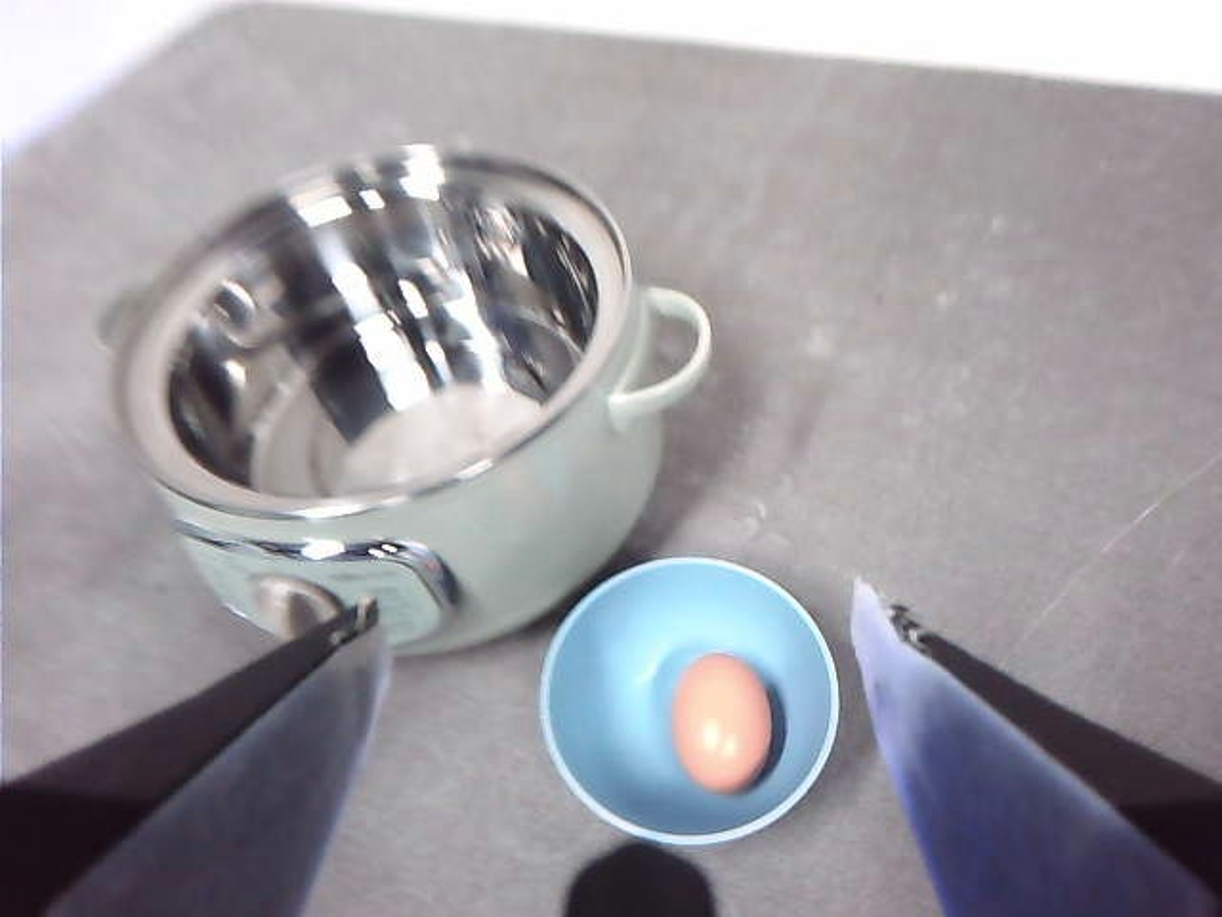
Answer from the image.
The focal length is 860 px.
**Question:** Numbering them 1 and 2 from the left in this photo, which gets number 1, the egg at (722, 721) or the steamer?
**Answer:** the steamer

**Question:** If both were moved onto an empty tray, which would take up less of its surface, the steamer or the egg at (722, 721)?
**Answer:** the egg

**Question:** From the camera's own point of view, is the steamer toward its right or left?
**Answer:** left

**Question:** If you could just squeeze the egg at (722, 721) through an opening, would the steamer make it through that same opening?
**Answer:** no

